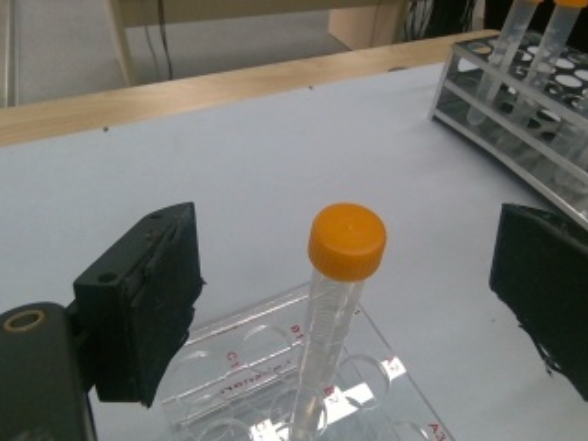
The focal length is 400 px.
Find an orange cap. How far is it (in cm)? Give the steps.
Position in the image: (346, 243)
Edges: (347, 204), (347, 280)
Span in the image = 280 - 204 = 76 px
Real span ~ 2.1 cm
Distance from the camera = focal length * real span / span in the image = 400 * 2.1 / 76 = 11.1 cm
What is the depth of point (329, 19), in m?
2.264
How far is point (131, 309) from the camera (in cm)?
6.7
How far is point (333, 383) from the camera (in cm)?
12.9
